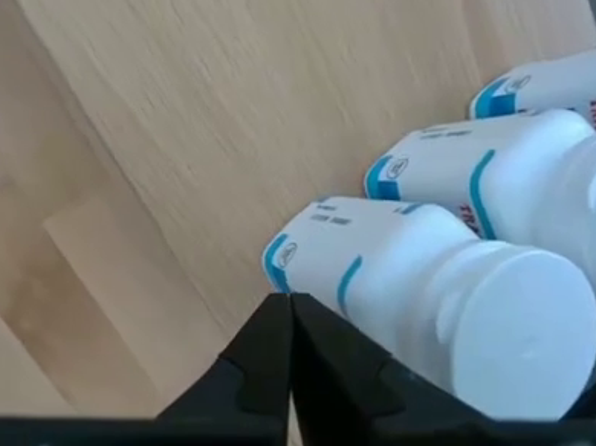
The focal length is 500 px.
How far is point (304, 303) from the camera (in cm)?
10.2
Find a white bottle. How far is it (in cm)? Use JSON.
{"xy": [472, 306], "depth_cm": 9.4}
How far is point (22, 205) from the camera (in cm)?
27.5
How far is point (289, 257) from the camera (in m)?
0.15
